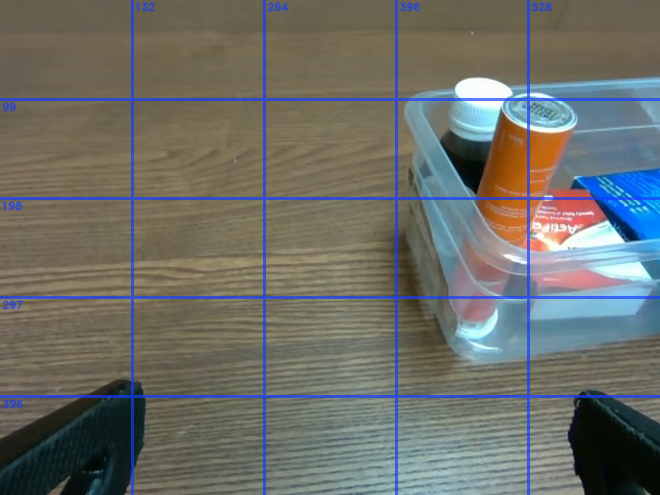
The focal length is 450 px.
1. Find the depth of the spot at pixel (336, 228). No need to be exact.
12 in.
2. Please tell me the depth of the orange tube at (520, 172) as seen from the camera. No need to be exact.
7 in.
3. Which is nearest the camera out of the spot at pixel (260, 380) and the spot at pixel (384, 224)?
The spot at pixel (260, 380).
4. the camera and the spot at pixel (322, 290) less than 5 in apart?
No.
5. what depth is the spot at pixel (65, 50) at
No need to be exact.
20 in.
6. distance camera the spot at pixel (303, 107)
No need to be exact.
17 in.
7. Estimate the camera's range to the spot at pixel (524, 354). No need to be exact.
9 in.
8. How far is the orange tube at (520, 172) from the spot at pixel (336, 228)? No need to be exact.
6 in.
